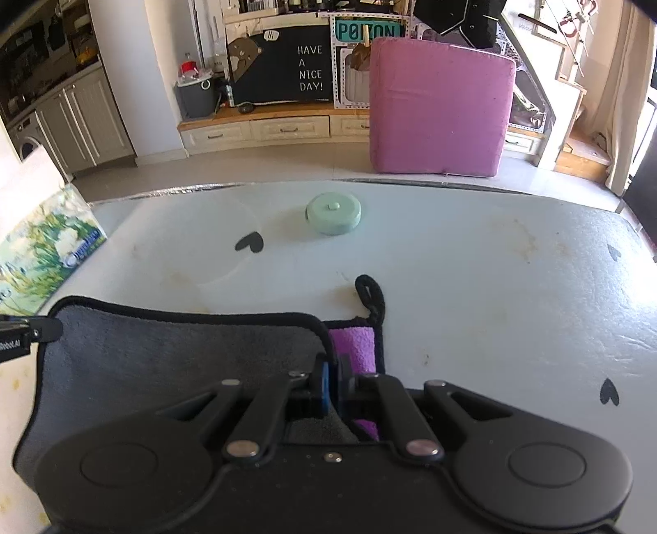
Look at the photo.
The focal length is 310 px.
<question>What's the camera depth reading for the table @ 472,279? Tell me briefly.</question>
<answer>Its depth is about 23.7 centimetres.</answer>
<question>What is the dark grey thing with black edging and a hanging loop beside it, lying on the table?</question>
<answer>A cloth</answer>
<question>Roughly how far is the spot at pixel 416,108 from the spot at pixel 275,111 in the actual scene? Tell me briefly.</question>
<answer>Looks like 81.9 centimetres.</answer>
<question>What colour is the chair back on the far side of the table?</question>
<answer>Pink</answer>
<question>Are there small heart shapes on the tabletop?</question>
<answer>Yes, dark hearts</answer>
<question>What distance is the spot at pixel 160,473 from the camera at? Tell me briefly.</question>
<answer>Approximately 4.3 centimetres.</answer>
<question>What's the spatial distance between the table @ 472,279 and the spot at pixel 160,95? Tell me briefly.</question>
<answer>Best guess: 200.6 centimetres.</answer>
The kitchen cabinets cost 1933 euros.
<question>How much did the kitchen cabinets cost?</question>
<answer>The kitchen cabinets cost 1933 euros.</answer>
